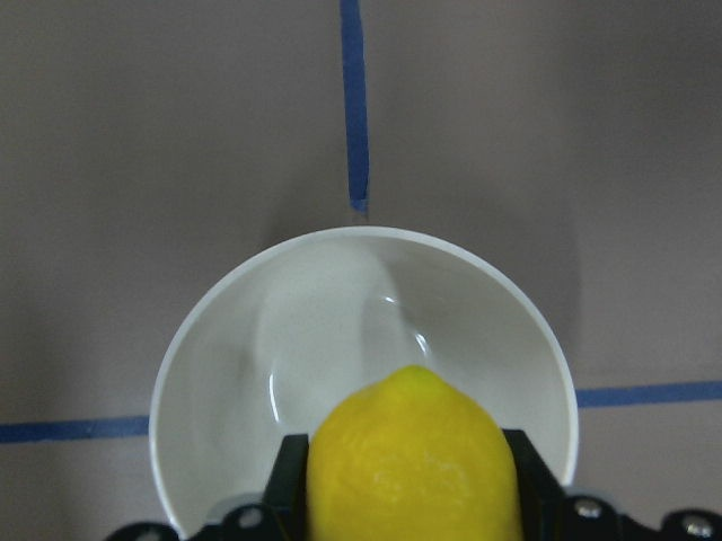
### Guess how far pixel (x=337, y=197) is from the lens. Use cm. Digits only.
25

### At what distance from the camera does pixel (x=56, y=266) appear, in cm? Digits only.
25

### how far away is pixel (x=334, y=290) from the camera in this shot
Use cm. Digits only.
24

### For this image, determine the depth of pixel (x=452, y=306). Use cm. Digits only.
25

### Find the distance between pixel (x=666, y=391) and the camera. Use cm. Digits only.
26

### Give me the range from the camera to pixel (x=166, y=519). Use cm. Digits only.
27

